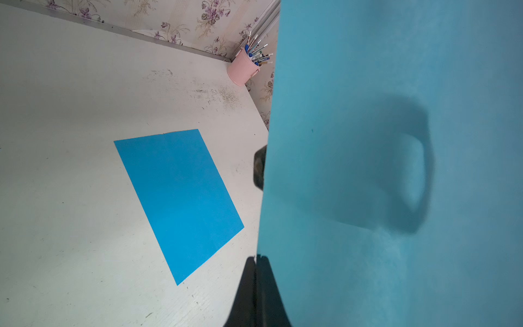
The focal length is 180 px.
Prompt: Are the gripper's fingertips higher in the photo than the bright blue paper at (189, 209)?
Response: No.

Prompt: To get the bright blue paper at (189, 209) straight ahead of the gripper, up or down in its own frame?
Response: Down.

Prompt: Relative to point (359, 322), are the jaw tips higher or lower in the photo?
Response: Higher.

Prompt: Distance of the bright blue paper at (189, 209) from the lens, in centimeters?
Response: Approximately 43.0cm.

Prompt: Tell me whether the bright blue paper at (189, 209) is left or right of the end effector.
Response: Left.

